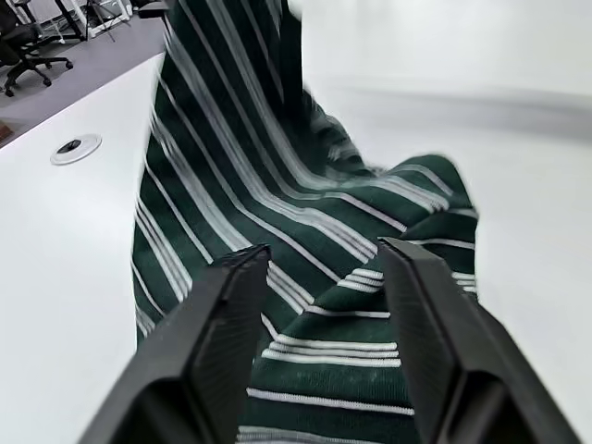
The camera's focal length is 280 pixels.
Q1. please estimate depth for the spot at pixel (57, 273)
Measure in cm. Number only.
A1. 22.9

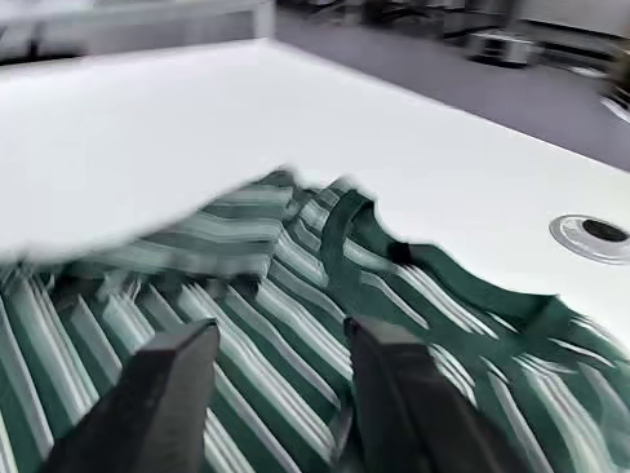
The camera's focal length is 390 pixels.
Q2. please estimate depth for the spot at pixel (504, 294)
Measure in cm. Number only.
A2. 22.2

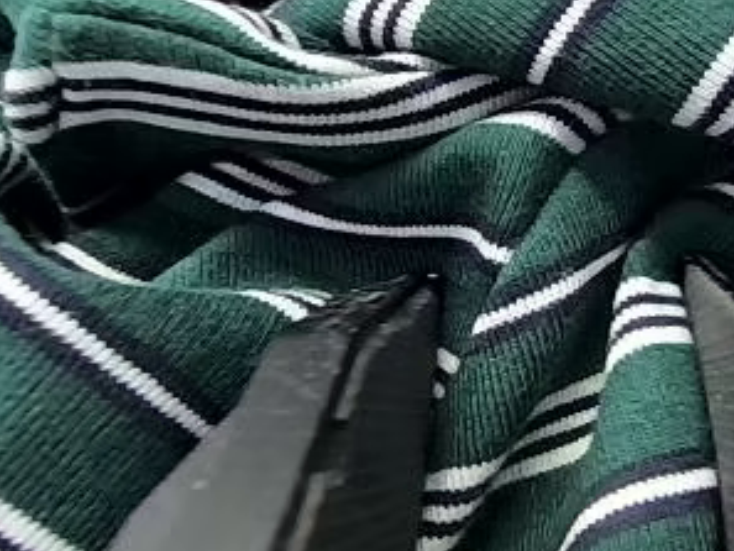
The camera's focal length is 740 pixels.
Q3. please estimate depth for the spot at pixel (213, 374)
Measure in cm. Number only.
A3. 8.9

